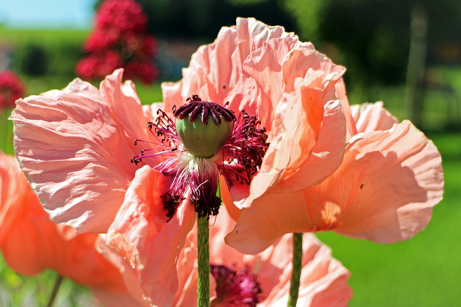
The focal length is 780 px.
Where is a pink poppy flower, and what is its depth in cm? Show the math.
Location: (170, 177)
Endpoints: (39, 195), (334, 92)
Apparent span = sqrt((334 - 39)^2 + (195 - 92)^2) = 312 px
Actual span: about 11.8 cm
Distance = focal length * actual span / apparent span = 780 * 11.8 / 312 = 29.5 cm
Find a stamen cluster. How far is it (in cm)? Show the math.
Location: (204, 167)
Endpoints: (132, 162), (265, 134)
Apparent span = sqrt((265 - 132)^2 + (162 - 134)^2) = 136 px
Actual span: about 5.3 cm
Distance = focal length * actual span / apparent span = 780 * 5.3 / 136 = 30.4 cm
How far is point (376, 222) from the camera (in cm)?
32.8
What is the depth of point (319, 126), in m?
0.27
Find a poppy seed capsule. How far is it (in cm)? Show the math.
Location: (202, 127)
Endpoints: (187, 100), (218, 148)
Apparent span = sqrt((218 - 187)^2 + (148 - 100)^2) = 57 px
Actual span: about 2.2 cm
Distance = focal length * actual span / apparent span = 780 * 2.2 / 57 = 30.1 cm
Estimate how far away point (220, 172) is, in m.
0.30
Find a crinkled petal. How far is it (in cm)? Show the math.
Location: (355, 194)
Endpoints: (225, 240), (439, 165)
Apparent span = sqrt((439 - 225)^2 + (240 - 165)^2) = 227 px
Actual span: about 9.3 cm
Distance = focal length * actual span / apparent span = 780 * 9.3 / 227 = 32.0 cm
